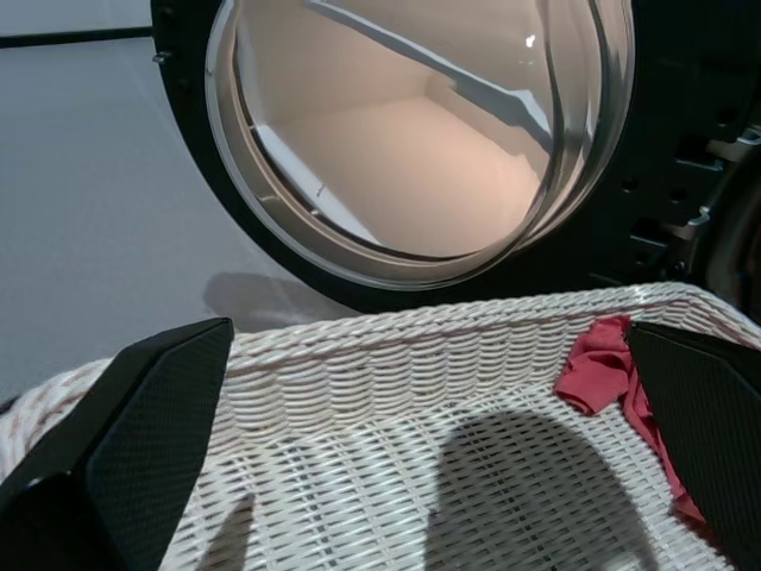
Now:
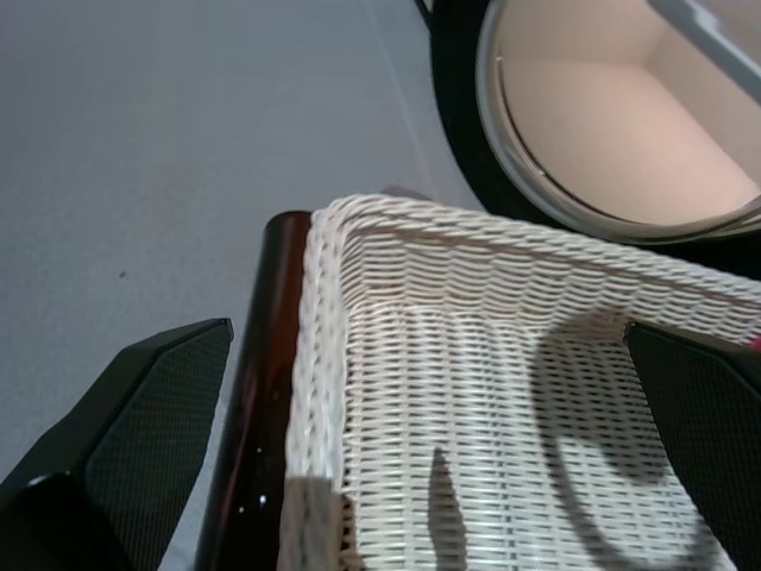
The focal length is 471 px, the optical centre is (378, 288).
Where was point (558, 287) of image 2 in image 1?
[364, 376]
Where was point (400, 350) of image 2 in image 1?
[197, 529]
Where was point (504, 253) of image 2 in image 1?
[286, 368]
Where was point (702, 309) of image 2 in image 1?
[515, 339]
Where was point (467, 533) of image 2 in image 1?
out of view
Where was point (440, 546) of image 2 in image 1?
out of view
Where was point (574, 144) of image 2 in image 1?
[347, 203]
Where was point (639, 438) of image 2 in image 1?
[504, 504]
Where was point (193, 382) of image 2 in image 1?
on the gripper
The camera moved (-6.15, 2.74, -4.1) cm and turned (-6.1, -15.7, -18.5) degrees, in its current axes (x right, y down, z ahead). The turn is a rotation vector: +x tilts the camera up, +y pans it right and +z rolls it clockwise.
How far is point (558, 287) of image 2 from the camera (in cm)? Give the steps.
Match in image 1: (364, 376)
Lens distortion: small
Corrected for the turn = (364, 376) rotated by (6.1, 15.7, 18.5) degrees = (473, 339)
Parallax in x = 473 - 558 = -85 px
Pixels from centre = 473 - 378 = 95 px
Depth = (focal length * move right - pixels from centre * move ahead) / parallax = (471 * (-6.15) - 95 * (-4.1)) / (-85) = (-2896.65 - (-389.5)) / (-85) = -2507.15 / (-85) = 29.5 cm
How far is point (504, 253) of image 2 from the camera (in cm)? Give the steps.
Match in image 1: (286, 368)
Lens distortion: small
Corrected for the turn = (286, 368) rotated by (6.1, 15.7, 18.5) degrees = (402, 305)
Parallax in x = 402 - 504 = -102 px
Pixels from centre = 402 - 378 = 24 px
Depth = (focal length * move right - pixels from centre * move ahead) / parallax = (471 * (-6.15) - 24 * (-4.1)) / (-102) = (-2896.65 - (-98.4)) / (-102) = -2798.25 / (-102) = 27.4 cm
